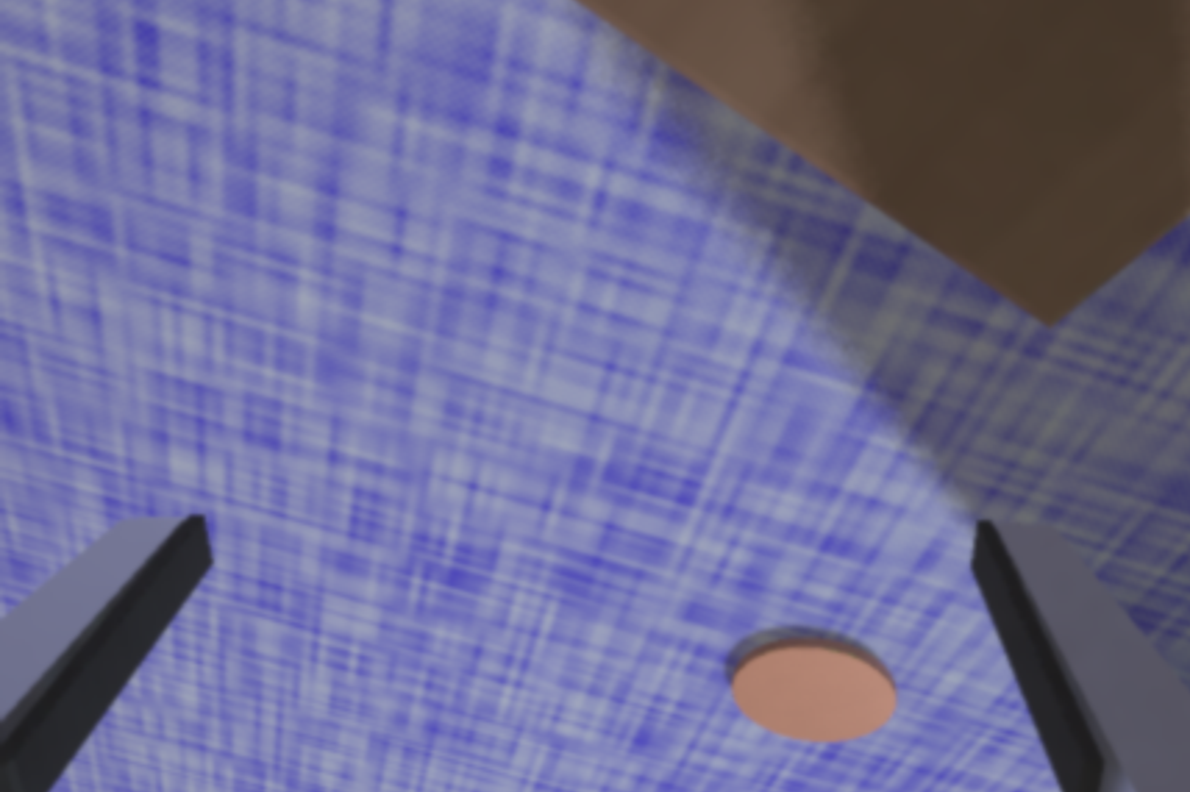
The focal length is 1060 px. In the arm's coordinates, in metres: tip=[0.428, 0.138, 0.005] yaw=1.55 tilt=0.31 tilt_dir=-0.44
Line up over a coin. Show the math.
Coin: pixel (813, 690)
Spot straight below the gripper: (637, 379)
Error right in the picture ~ 0.026 m
Error up in the picture ~ -0.059 m
Picture right, in the arm's axes = (cos(yaw), sin(yaw)) = (cos(1.55), sin(1.55)) = (0.021, 1.000)
Picture up, in the arm's axes = (-sin(yaw), cos(yaw)) = (-1.000, 0.021)
Move = error right * picture right + error up * picture up = 0.026 * (0.021, 1.000) + (-0.059) * (-1.000, 0.021) = (0.060, 0.025) m
Target = tip + move = (0.428, 0.138) + (0.060, 0.025) = (0.488, 0.163) m
Length of the move = sqrt(0.060**2 + 0.025**2) = 0.065 m
Lined up before the move (within 0.02 m)? 0.065 >= 0.02, so no
